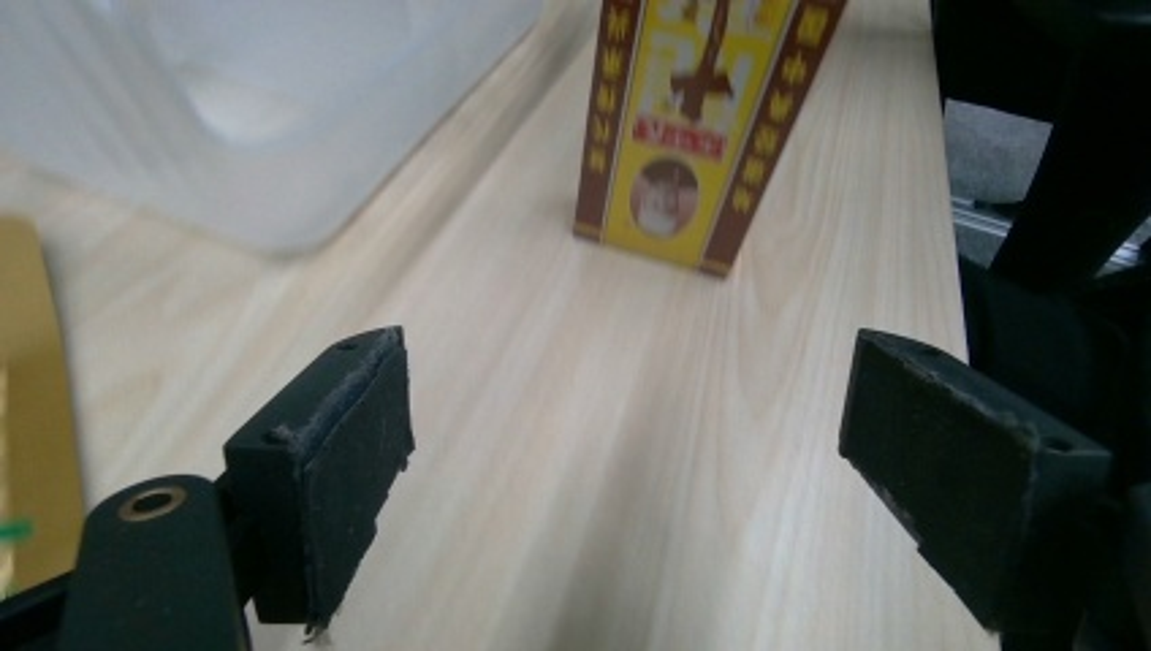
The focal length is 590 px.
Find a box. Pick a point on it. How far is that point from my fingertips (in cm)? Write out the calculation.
Where the fingertips would meet: pixel (625, 365), depth ≈ 11.4 cm
Box: pixel (704, 63), depth ≈ 15.8 cm
Forward = object depth − fingertip depth = 15.8 − 11.4 = 4.4 cm
Right of the fingertips ≈ 2.5 cm
Down from the fingertips ≈ -7.8 cm
Straight-line distance = √(forward² + right² + down²) = √(4.4² + 2.5² + (-7.8)²) = 9.3 cm
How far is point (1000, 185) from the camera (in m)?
1.445
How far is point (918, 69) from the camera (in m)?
0.325
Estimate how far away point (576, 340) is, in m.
0.192
